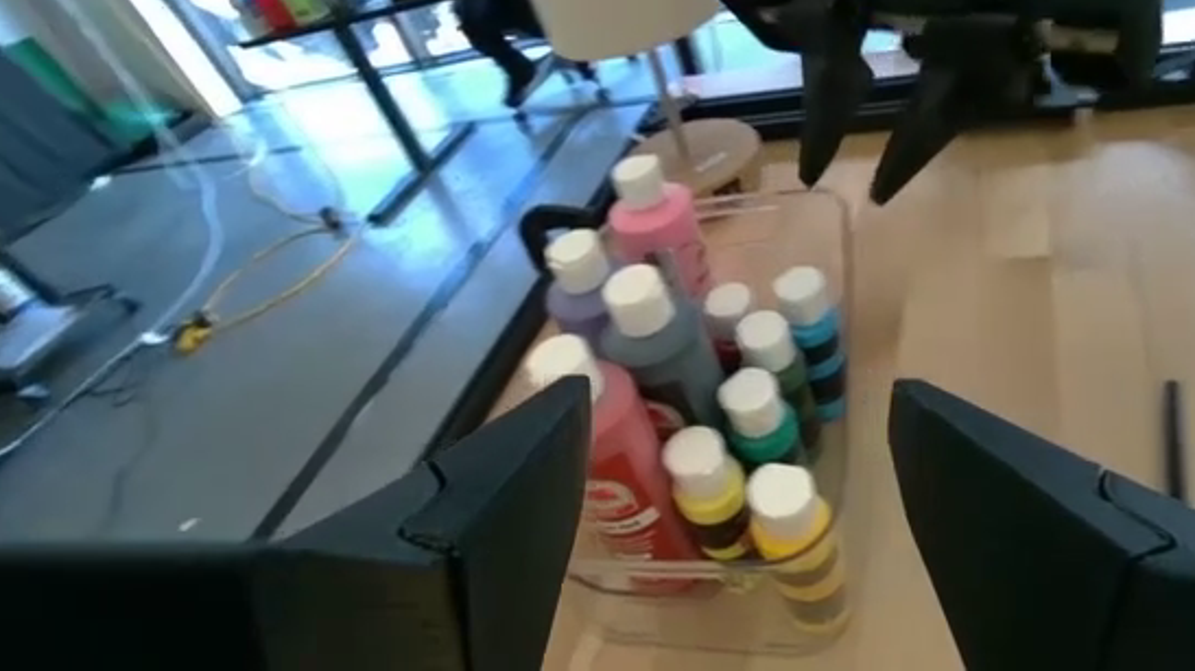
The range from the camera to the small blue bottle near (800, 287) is 38.5 cm.
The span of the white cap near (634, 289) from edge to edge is 2.8 cm.
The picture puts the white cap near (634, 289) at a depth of 32.2 cm.
